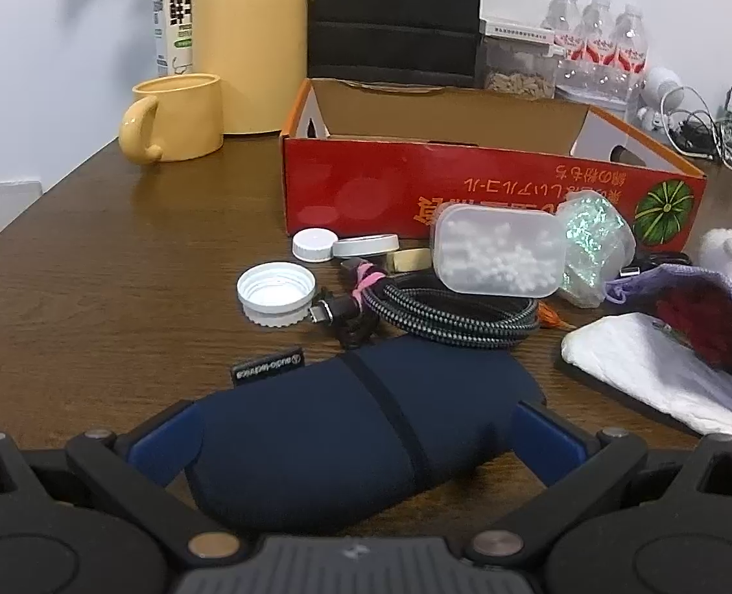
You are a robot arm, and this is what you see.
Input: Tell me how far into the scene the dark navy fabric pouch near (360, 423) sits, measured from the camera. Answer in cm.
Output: 16.3
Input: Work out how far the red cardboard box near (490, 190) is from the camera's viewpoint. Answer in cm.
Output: 30.7
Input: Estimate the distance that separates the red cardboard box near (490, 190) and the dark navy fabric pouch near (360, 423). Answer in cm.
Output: 20.1
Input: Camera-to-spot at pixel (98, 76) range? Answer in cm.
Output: 70.9
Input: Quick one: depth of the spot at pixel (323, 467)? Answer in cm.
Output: 14.9
